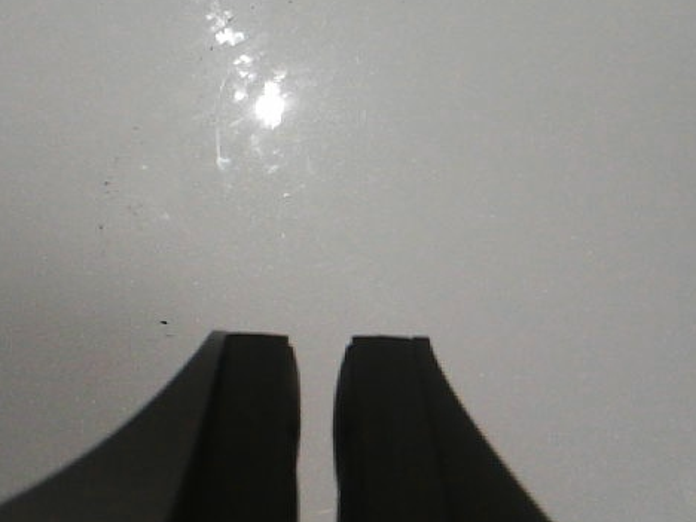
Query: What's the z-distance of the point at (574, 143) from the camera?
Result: 31.9 cm
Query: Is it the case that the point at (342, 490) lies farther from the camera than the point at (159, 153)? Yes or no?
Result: no
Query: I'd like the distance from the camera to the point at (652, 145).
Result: 31.8 cm
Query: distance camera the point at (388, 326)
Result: 29.8 cm
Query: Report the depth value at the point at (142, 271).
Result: 30.7 cm
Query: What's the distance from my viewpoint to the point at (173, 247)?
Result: 31.0 cm
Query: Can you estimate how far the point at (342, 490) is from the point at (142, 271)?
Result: 23.2 cm
